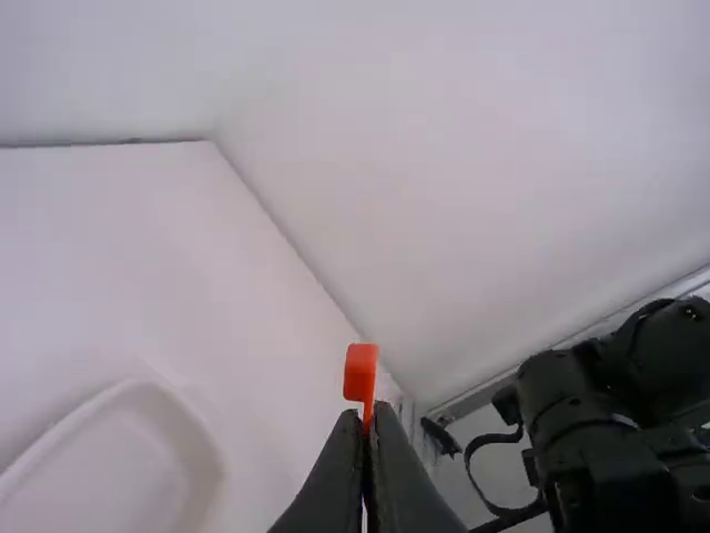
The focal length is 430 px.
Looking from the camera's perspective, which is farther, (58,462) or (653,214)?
(653,214)

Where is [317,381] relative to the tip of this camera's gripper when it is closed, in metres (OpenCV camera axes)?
(-0.078, 0.149, 0.622)

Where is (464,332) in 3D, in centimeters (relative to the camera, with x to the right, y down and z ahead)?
(21.6, 13.4, 93.8)

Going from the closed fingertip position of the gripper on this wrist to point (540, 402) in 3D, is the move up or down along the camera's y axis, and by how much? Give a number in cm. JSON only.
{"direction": "down", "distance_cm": 4.5}

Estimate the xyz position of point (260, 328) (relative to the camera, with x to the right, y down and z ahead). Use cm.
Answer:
(-16.0, 8.8, 66.3)

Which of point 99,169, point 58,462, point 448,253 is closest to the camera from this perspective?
point 58,462

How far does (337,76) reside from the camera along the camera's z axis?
828 mm

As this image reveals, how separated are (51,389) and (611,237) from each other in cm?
89.9

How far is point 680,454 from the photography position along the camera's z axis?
7.24 inches

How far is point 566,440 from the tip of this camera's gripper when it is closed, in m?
0.171

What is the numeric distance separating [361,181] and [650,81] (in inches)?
21.52

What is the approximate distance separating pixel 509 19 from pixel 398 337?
65.1cm

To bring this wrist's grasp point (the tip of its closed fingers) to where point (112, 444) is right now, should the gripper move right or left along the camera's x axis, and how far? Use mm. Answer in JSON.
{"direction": "left", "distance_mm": 218}

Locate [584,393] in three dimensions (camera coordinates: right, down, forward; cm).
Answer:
(12.9, 7.2, 25.2)

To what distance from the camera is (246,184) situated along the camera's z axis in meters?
0.918

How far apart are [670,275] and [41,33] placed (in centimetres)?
102.2

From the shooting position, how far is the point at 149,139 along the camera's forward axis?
2.314 feet

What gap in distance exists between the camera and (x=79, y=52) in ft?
1.419

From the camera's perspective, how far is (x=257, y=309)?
68.6 centimetres

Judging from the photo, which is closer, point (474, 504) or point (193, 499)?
point (193, 499)

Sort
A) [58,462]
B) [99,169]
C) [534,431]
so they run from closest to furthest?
1. [534,431]
2. [58,462]
3. [99,169]

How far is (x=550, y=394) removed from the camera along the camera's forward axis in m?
0.261

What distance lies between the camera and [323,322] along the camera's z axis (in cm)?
85.8

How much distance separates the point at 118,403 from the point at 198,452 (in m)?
0.091

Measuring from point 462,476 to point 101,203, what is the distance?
0.768m

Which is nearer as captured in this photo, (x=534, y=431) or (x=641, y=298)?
(x=534, y=431)

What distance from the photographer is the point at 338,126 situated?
0.855 metres
